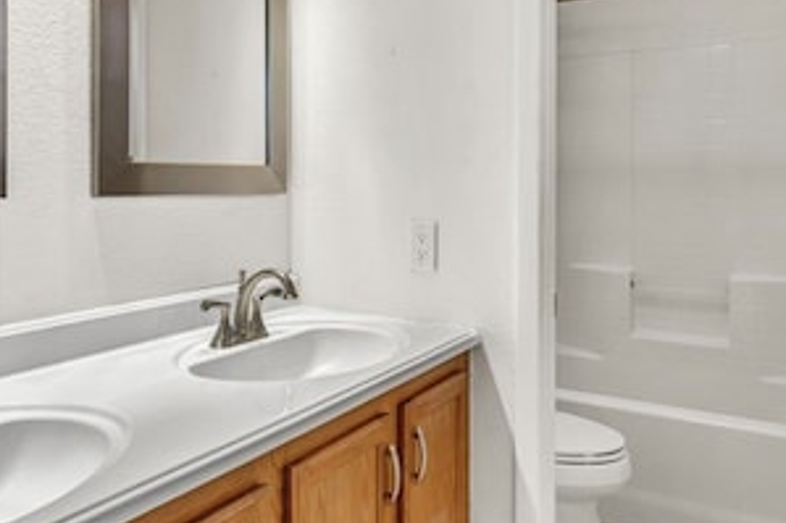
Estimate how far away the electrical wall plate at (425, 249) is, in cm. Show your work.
Edges: (425, 220), (425, 273)
Physical span ≈ 12.7 cm
Apparent span = 273 - 220 = 53 px
Focal length ≈ 720 px
Depth = focal length * physical span / apparent span = 720 * 12.7 / 53 = 172.5 cm
